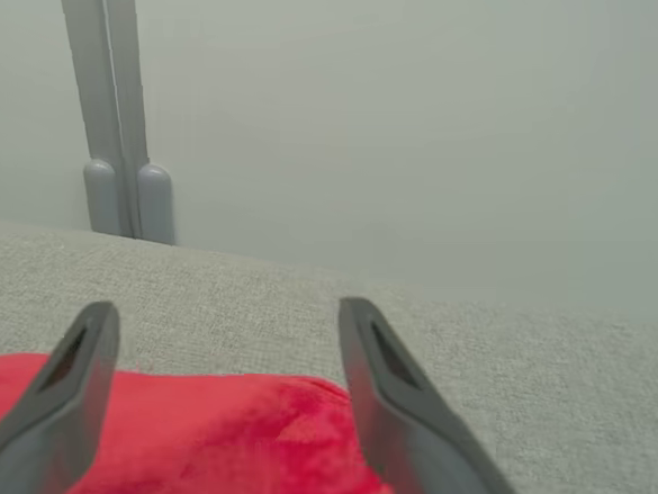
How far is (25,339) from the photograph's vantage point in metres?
0.24

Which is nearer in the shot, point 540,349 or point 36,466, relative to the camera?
point 36,466

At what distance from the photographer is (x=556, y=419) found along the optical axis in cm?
25.6

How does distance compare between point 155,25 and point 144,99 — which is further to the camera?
point 144,99

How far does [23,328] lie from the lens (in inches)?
9.55

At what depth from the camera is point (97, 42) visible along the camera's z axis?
0.54m

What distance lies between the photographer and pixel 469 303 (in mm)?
326

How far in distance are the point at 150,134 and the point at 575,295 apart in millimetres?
511

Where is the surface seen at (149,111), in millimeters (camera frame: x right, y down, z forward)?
(-193, -148, 585)

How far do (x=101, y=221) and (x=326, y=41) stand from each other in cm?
34.3

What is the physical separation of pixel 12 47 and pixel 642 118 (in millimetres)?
620

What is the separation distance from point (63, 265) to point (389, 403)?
0.26 meters

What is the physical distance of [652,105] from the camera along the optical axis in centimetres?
56.4

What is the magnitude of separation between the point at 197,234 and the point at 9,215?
261 mm

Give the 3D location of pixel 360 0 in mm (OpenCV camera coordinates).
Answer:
(26, -217, 514)

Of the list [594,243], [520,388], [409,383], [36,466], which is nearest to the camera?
[36,466]

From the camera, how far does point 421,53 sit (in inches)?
21.30

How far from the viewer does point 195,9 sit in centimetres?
52.1

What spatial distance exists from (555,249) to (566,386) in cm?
41.2

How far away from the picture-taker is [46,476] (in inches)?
2.68

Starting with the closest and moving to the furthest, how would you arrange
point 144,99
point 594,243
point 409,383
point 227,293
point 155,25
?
point 409,383 < point 227,293 < point 155,25 < point 144,99 < point 594,243

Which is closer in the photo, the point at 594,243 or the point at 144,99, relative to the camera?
the point at 144,99

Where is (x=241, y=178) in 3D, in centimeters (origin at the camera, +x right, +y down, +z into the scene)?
(-9.9, -7.7, 62.7)
